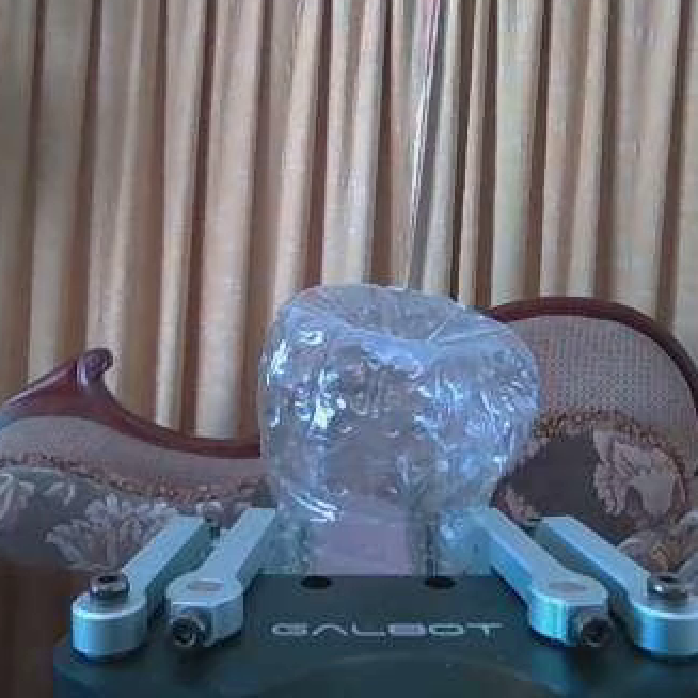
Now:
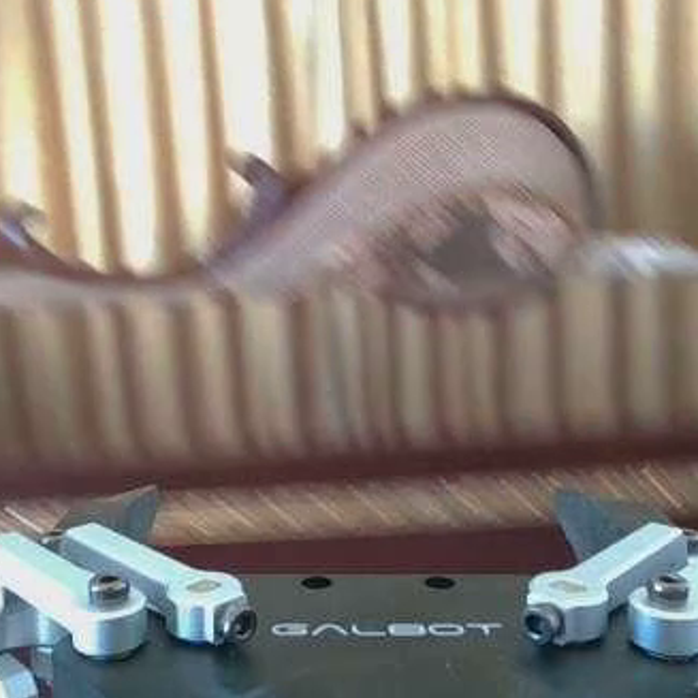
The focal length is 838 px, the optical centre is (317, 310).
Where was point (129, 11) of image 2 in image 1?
[240, 165]
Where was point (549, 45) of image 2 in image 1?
[668, 251]
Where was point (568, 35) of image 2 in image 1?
[690, 242]
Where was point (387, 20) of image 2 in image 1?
[499, 204]
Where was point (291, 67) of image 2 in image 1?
[394, 239]
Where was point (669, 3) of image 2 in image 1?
out of view
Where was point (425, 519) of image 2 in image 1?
out of view
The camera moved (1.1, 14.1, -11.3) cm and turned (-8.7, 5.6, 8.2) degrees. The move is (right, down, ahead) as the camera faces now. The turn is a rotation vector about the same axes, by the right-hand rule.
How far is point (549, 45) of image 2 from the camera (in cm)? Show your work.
Match in image 1: (668, 251)
Lens distortion: small
Corrected for the turn = (668, 251) rotated by (8.7, -5.6, -8.2) degrees = (562, 82)
Shift in y = 82 − 45 = 37 px
Pixels from centre = 82 − 310 = -228 px
Depth = (focal length × move down − pixels from centre × move ahead) ÷ shift = (838 × 14.1 − (-228) × (-11.3)) ÷ 37 = (11815.8 − 2576.4) ÷ 37 = 9239.4 ÷ 37 = 249.7 cm
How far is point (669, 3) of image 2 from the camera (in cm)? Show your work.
Match in image 1: out of view, so can't triangulate
Estimated depth ≈ 243.0 cm
